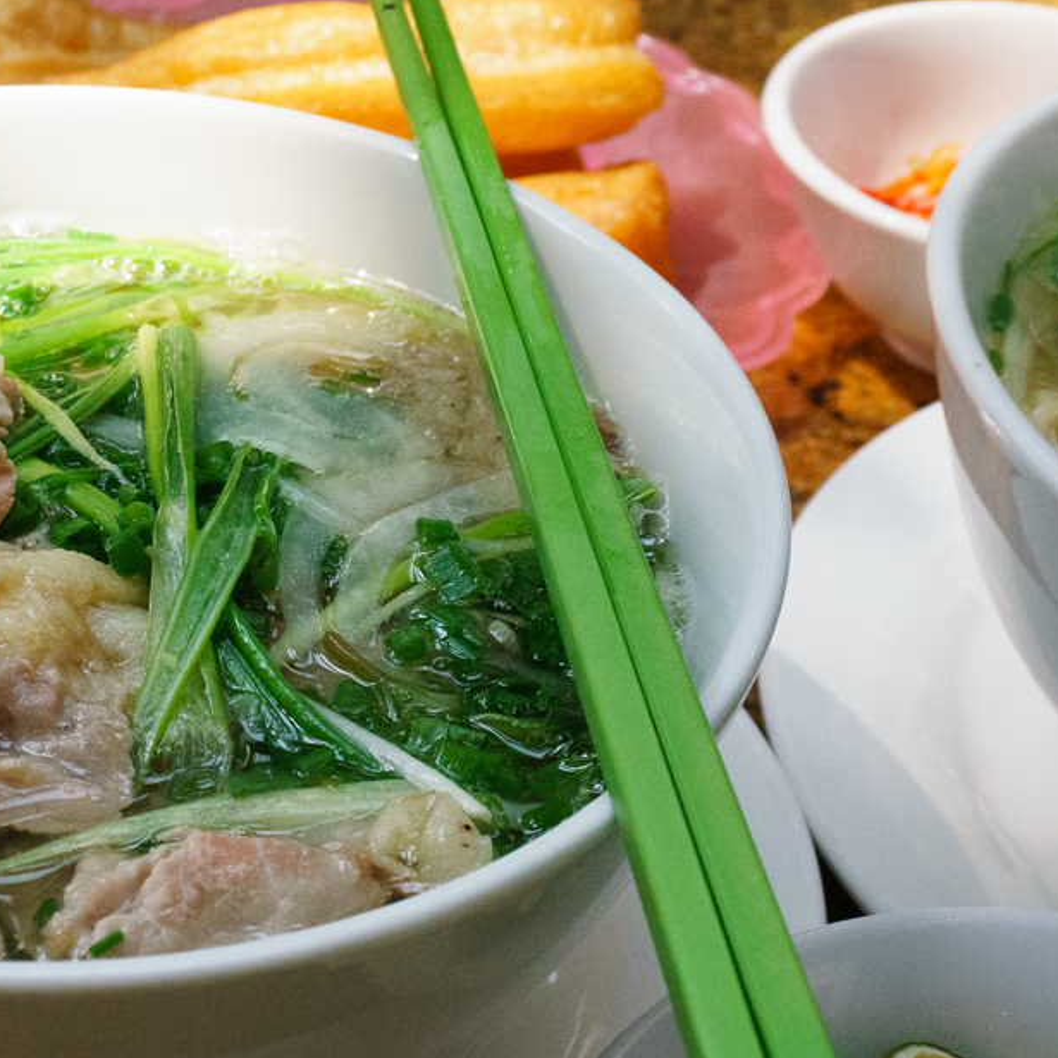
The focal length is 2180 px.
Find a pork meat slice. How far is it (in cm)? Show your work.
Position in the image: (209, 891)
Edges: (50, 917), (377, 876)
Size in pixels = √((377 − 50)² + (917 − 876)²) = 330 px
Real size ≈ 3.9 cm
Depth = focal length × real size / size in pixels = 2180 × 3.9 / 330 = 25.8 cm
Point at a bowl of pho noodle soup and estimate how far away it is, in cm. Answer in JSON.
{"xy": [19, 627], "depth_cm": 29.0}
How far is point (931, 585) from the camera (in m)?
0.37
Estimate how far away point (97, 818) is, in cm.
27.5
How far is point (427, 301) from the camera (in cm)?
36.1
